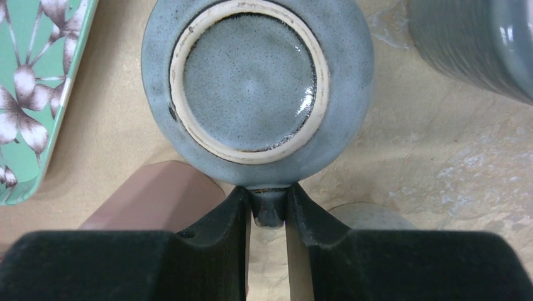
How big is the sideways gap from the hand to the glossy blue-grey ceramic mug at (258, 65), and which way? I need it in inches.
0.1 in to the left or so.
How big is the sideways gap from the hand to the tray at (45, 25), and which way? I need it in inches.
5.3 in to the left or so.
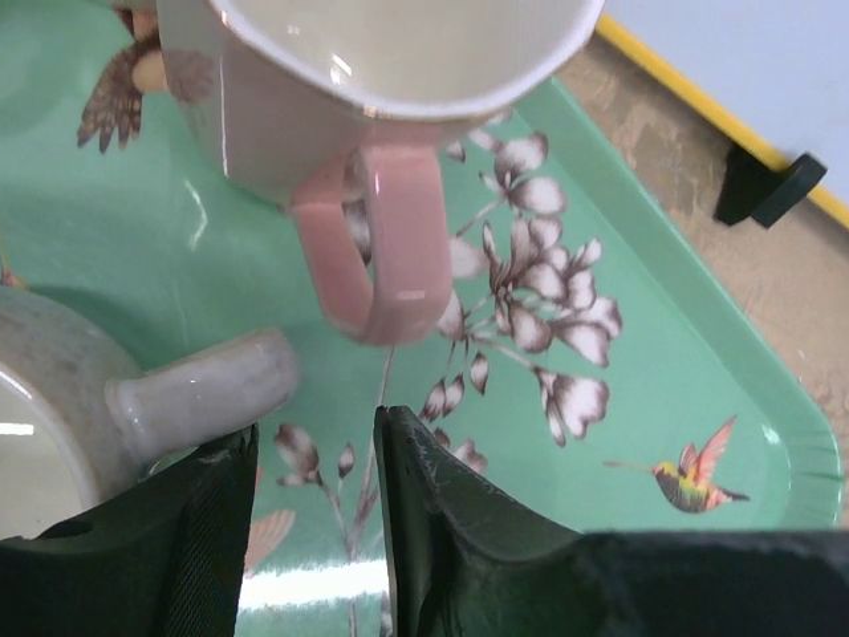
How big is the sideways gap from the hand to the green floral tray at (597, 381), and which way? I need it in inches.
4.2 in to the right or so.
